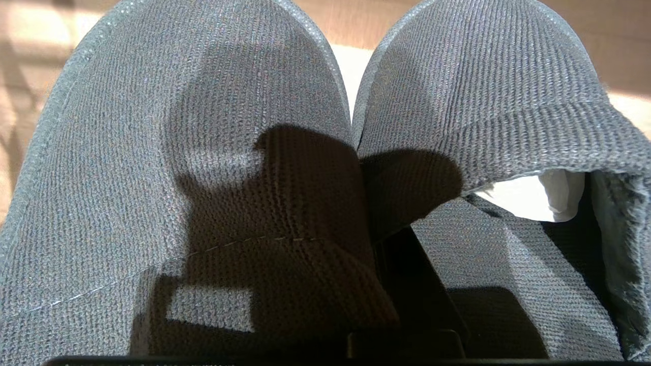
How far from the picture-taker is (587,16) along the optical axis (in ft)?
1.443

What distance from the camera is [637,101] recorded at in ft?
1.512

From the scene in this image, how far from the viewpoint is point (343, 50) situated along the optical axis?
1.501 feet

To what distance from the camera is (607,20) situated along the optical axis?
440 millimetres

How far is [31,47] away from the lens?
46.8 cm
